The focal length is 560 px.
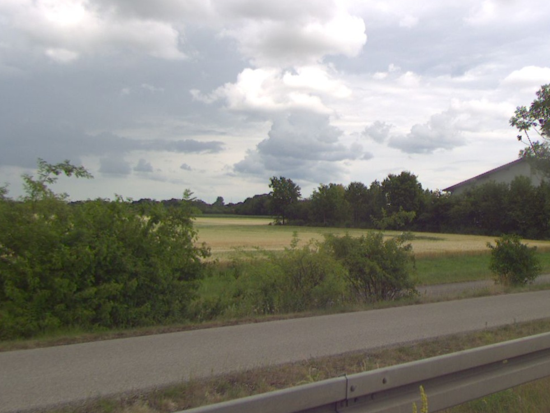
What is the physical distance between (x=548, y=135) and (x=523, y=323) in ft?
39.9

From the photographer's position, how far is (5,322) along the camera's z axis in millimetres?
7886

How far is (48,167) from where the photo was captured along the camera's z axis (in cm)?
861

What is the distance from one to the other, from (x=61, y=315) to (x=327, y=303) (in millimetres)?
5359

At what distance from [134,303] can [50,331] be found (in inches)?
57.2

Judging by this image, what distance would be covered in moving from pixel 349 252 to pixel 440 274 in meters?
11.4

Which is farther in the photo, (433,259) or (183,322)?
(433,259)

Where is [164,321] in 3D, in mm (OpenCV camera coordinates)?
(-1759, 1799, 9231)

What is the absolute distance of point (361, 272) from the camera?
1246cm

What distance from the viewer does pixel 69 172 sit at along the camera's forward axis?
342 inches

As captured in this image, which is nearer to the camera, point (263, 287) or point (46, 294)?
point (46, 294)

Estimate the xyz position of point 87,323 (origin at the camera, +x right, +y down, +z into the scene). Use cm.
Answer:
(-272, 166, 846)

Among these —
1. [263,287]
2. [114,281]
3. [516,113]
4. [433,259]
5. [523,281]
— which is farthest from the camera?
[433,259]

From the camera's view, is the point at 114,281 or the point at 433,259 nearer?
the point at 114,281

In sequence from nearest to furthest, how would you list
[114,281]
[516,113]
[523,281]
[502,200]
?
[114,281], [523,281], [516,113], [502,200]

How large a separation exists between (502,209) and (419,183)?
14042mm

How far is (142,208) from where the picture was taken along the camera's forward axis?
373 inches

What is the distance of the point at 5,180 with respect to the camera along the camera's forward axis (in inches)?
364

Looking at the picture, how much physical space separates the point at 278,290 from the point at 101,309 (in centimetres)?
327

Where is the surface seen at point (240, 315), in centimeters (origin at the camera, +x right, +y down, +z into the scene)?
(-62, 198, 1057)

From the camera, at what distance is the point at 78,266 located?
8.56 meters

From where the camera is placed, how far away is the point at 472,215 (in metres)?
63.7

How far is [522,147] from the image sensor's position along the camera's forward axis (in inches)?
718
